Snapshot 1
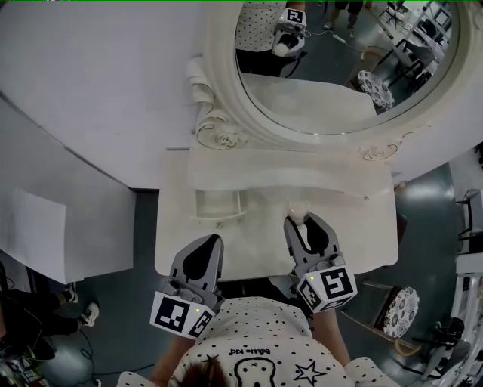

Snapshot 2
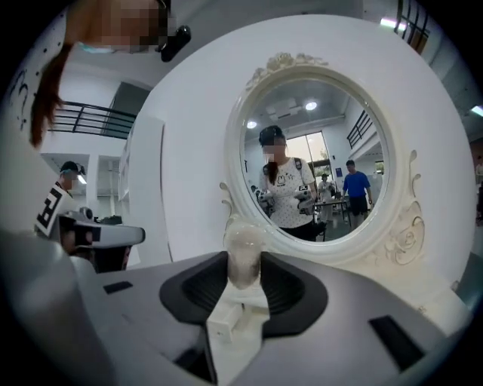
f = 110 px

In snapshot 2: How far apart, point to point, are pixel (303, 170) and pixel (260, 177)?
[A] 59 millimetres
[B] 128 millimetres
B

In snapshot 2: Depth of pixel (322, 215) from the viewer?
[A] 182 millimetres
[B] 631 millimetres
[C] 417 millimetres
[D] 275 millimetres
D

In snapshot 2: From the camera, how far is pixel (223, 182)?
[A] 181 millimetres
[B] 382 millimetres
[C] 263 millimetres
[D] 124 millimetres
B

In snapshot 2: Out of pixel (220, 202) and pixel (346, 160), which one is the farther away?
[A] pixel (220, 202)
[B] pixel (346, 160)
A

